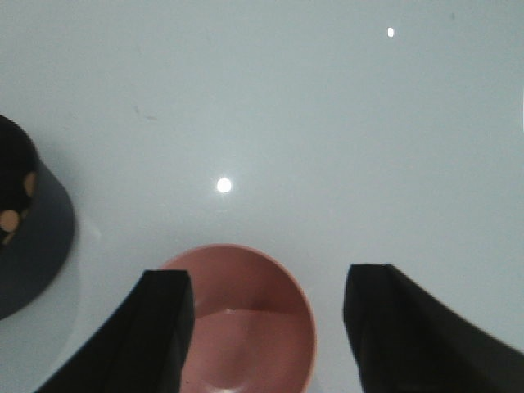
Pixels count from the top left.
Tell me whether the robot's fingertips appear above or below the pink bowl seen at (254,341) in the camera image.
above

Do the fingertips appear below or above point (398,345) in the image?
above

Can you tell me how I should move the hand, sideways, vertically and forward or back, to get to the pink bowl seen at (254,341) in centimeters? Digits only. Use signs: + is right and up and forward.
(-0.8, -15.5, 15.8)

